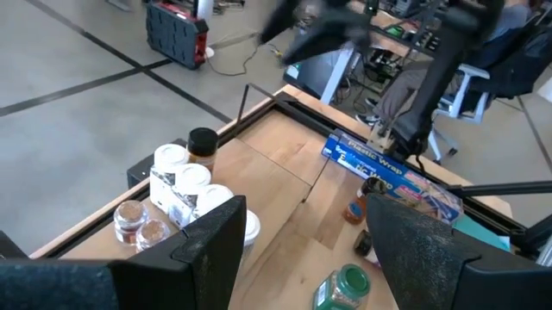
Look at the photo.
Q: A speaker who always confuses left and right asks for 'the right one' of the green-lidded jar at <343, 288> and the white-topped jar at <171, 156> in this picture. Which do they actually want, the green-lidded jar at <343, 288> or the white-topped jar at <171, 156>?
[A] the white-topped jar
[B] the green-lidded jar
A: [A]
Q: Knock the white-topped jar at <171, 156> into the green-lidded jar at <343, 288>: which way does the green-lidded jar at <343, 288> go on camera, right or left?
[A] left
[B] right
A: [B]
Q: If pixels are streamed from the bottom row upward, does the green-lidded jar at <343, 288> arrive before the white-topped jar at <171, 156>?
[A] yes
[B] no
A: [A]
